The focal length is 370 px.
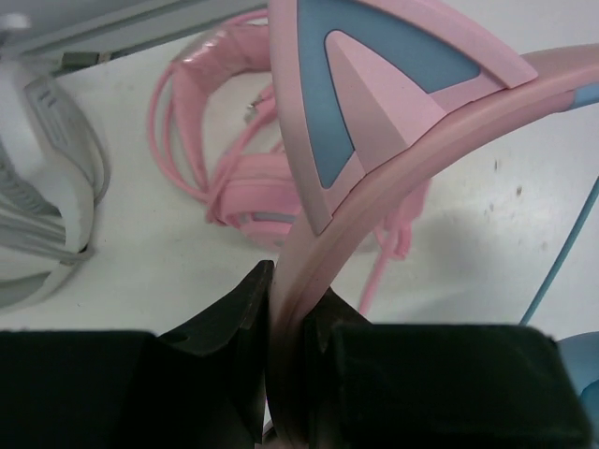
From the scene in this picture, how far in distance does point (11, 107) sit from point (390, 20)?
270 millimetres

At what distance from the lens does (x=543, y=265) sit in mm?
281

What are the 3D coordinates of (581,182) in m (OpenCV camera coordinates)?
(0.216, -0.036, 0.279)

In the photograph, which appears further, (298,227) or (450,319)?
(450,319)

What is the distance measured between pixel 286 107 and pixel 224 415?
0.066 metres

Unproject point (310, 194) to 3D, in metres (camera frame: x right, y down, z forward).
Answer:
(0.002, -0.009, 0.089)

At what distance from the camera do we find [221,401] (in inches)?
2.33

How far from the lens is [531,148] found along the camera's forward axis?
284 millimetres

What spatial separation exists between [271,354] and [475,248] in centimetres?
23.8

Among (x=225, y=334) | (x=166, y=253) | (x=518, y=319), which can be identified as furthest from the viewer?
(x=166, y=253)

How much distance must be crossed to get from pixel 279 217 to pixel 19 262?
0.250 metres

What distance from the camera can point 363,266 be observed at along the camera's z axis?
0.299m

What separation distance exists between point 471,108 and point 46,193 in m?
0.294

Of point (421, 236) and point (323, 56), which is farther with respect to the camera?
point (421, 236)

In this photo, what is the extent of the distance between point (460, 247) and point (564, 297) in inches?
3.41

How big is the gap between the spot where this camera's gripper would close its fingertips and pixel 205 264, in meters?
0.185

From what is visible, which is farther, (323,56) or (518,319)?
(518,319)

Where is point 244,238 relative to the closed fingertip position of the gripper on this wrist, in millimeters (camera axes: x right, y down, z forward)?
(-43, -8, 163)

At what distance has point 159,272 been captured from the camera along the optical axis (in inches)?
12.67

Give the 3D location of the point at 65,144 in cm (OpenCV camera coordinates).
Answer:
(-17.8, -6.4, 27.1)

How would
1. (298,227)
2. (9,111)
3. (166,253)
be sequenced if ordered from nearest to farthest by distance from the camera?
(298,227) < (9,111) < (166,253)

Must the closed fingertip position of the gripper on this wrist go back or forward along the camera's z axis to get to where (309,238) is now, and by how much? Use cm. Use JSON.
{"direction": "back", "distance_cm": 5.7}

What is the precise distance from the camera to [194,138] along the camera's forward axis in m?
0.274

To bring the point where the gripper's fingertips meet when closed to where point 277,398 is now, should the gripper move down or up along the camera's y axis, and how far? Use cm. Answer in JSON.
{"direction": "down", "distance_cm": 3.1}

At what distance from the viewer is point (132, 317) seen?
12.75 inches

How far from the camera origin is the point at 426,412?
0.029m

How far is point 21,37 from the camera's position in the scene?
0.370m
